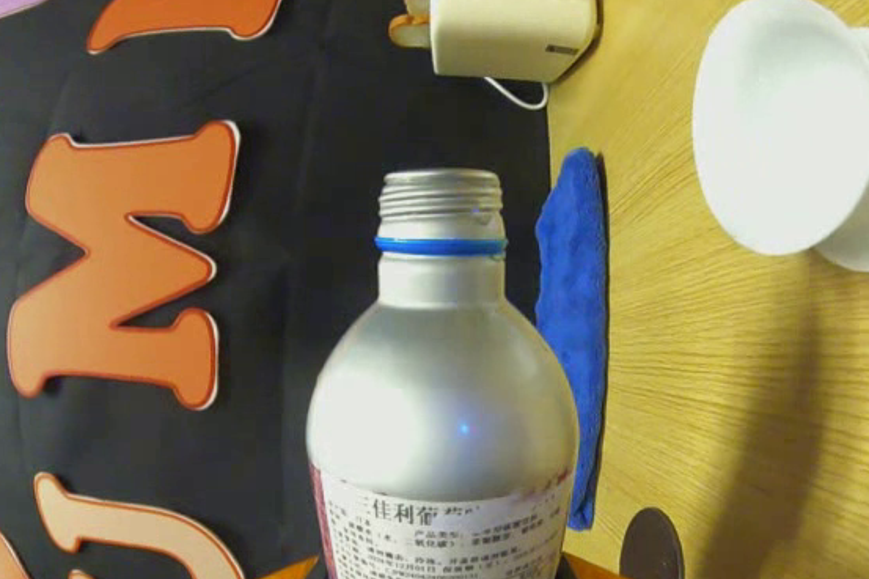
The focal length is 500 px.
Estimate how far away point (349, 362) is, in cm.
10.0
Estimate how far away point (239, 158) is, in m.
0.514
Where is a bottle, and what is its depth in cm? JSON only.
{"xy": [442, 419], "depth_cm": 9.0}
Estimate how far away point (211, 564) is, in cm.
51.7
